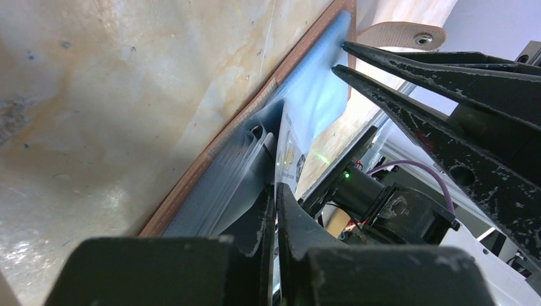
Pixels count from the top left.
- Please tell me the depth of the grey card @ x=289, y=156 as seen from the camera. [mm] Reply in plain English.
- 157 mm or so.
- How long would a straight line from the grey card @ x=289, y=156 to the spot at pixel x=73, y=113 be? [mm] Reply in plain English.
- That's roughly 109 mm.
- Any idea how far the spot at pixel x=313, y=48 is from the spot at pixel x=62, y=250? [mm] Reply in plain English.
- Best guess: 122 mm.
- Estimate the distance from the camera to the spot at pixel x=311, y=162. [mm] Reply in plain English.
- Depth: 266 mm.
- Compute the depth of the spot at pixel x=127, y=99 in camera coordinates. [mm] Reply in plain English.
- 71 mm or so.
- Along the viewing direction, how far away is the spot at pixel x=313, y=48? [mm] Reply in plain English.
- 126 mm.
